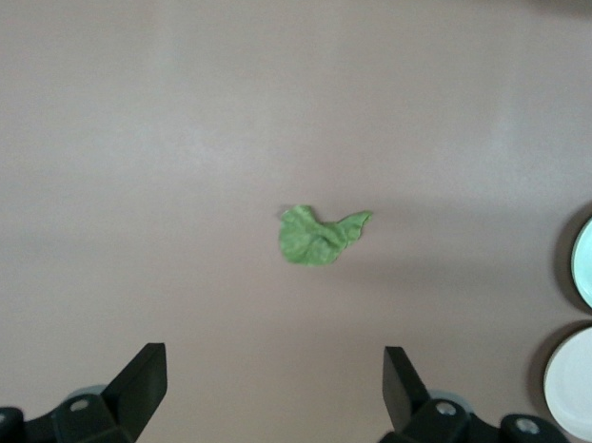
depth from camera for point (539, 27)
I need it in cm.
Approximately 53.2 cm.

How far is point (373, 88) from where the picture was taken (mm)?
Approximately 546 mm.

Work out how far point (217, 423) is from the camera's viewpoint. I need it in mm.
Approximately 613 mm.

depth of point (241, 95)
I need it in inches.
Approximately 21.7 in.

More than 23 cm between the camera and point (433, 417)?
Nope.

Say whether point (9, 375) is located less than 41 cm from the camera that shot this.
Nope.

